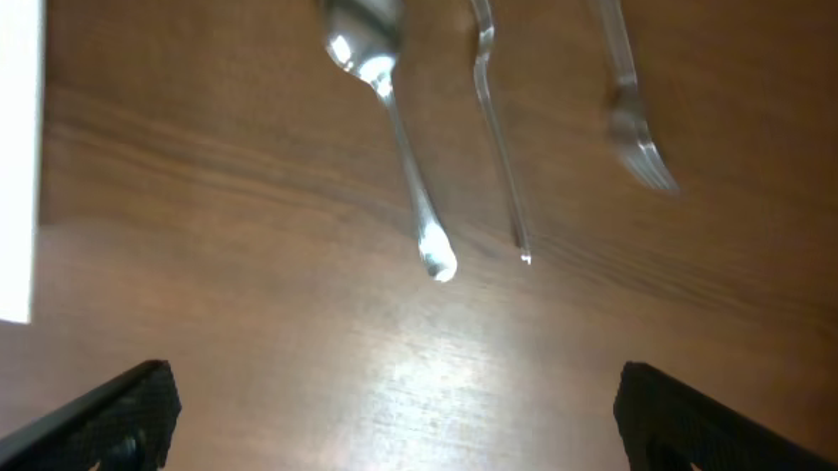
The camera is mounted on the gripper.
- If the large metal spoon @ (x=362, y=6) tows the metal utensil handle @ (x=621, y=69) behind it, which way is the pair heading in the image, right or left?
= left
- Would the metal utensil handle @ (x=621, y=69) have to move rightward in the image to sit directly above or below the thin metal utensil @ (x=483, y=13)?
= no
